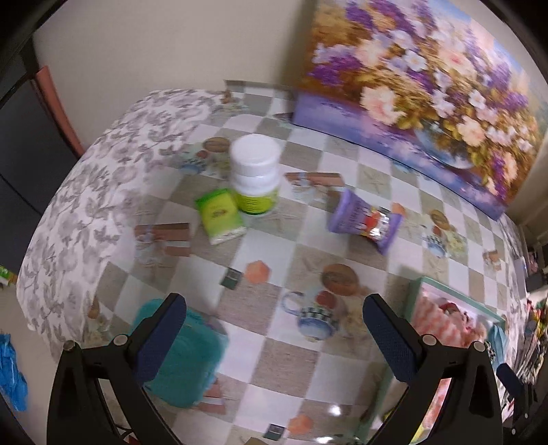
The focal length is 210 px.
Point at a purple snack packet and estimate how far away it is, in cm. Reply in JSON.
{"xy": [356, 217], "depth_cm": 25.5}
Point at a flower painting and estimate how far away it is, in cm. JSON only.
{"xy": [410, 80], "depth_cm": 22.9}
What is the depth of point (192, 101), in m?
0.408
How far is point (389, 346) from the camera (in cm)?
7.5
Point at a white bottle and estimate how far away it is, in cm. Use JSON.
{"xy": [256, 155], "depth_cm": 19.4}
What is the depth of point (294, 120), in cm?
36.2
